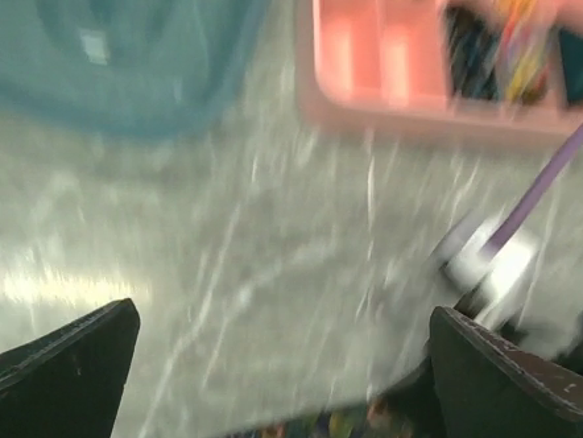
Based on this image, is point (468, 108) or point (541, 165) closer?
point (468, 108)

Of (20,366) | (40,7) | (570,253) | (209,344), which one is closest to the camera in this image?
(20,366)

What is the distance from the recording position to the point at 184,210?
0.43 meters

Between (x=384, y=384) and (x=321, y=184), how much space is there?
0.609 feet

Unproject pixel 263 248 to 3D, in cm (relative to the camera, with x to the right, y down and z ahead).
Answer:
(-2.4, 2.6, 44.0)

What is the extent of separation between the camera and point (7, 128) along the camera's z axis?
16.07 inches

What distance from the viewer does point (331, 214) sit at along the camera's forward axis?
465 millimetres

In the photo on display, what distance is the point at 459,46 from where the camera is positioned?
0.47m

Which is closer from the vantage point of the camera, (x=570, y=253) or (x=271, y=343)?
(x=271, y=343)

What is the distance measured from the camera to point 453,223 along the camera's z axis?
1.630 feet

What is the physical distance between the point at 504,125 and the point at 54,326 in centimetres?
40.2

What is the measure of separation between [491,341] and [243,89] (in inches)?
15.58

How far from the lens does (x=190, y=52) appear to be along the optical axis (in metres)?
0.47

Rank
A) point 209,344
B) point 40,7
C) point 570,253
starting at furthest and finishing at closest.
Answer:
point 570,253
point 40,7
point 209,344

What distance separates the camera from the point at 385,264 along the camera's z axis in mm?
467

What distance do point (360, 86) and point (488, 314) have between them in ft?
0.86

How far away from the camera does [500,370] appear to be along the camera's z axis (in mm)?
93

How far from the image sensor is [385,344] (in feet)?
1.47

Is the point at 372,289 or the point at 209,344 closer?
the point at 209,344

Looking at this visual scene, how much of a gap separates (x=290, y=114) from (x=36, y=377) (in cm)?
40.7

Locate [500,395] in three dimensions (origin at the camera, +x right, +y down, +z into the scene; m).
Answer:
(0.039, 0.033, 0.092)

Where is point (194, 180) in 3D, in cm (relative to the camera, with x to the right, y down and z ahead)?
(-8.1, -3.2, 43.9)

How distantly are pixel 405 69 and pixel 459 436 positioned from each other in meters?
0.43
